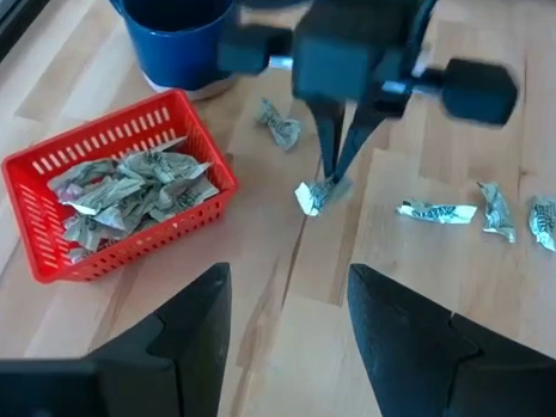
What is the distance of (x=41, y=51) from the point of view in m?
0.407

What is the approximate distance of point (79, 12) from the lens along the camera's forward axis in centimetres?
43.6

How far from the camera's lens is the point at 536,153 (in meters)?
0.373

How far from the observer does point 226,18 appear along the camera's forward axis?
32.3 centimetres

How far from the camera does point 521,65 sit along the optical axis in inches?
16.65

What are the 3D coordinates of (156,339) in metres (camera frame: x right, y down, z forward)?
(-0.020, 0.022, 0.063)

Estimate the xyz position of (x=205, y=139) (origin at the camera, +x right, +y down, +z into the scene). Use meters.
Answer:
(-0.057, -0.054, 0.301)

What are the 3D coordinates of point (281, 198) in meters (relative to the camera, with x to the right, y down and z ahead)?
(0.002, -0.008, 0.341)

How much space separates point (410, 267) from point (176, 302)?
27.4 centimetres

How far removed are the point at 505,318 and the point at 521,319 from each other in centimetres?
1.3

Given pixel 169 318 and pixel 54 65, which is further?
pixel 54 65

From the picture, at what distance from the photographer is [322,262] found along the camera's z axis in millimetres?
317

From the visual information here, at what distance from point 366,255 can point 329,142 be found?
100mm

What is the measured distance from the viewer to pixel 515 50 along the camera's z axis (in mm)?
433

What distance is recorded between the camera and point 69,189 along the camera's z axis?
11.56 inches

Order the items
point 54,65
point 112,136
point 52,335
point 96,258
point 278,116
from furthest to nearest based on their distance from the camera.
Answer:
1. point 54,65
2. point 278,116
3. point 112,136
4. point 52,335
5. point 96,258

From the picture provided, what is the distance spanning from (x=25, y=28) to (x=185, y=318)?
494 mm

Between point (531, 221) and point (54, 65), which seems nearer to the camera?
point (531, 221)

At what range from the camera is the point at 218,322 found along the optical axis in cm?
8.3

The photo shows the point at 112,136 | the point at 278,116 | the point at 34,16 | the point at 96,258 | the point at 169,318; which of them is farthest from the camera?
the point at 34,16

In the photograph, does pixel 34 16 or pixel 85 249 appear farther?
pixel 34 16

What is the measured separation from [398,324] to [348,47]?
145 mm

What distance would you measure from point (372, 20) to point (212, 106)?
223mm
